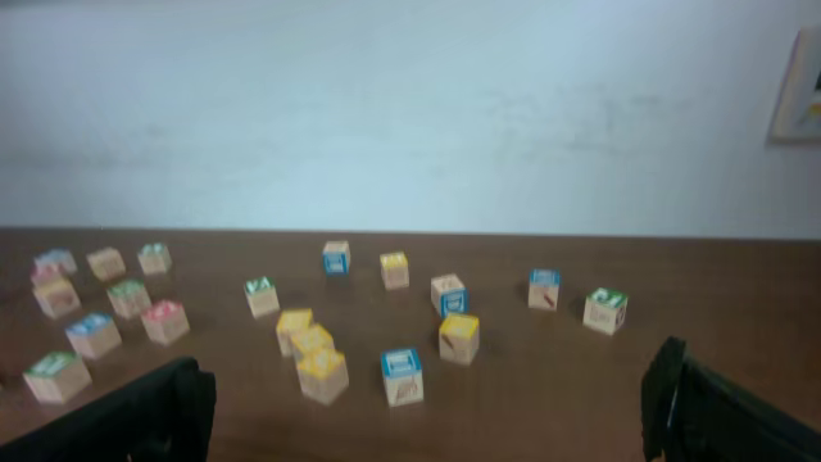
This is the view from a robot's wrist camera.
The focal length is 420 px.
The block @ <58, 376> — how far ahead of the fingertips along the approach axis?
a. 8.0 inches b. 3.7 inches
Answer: a
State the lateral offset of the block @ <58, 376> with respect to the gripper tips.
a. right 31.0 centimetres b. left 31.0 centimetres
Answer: b
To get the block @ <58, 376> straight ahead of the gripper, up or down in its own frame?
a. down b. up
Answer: a
